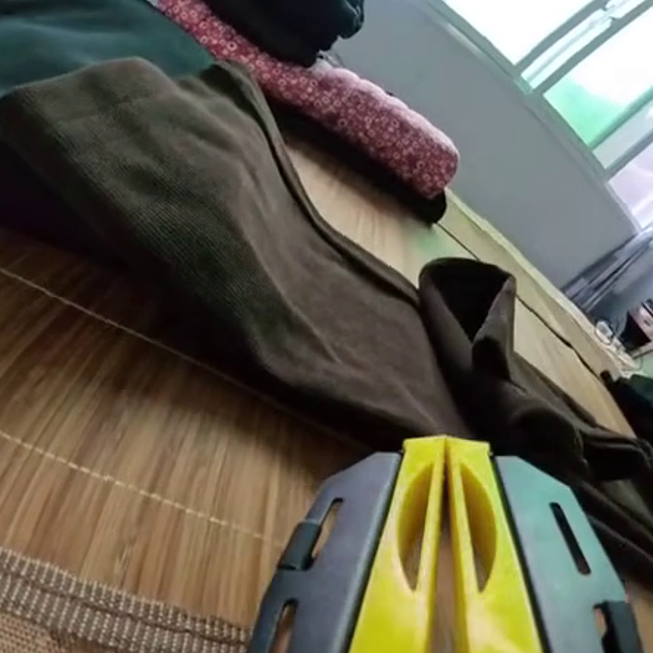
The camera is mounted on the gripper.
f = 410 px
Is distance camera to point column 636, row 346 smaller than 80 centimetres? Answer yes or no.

no

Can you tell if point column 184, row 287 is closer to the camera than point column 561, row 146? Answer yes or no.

yes

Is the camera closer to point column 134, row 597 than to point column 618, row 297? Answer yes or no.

yes

